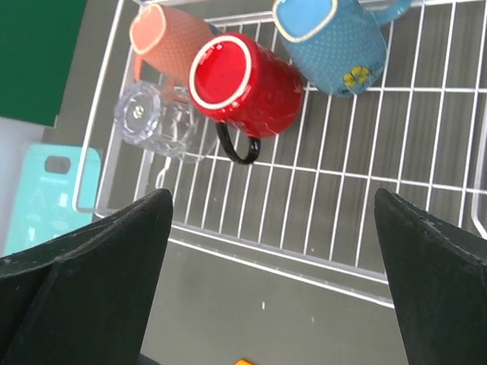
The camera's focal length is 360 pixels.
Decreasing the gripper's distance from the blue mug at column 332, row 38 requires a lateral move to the right.
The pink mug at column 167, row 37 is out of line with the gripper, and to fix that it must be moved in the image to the right.
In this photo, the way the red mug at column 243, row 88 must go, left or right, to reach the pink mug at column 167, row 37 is left.
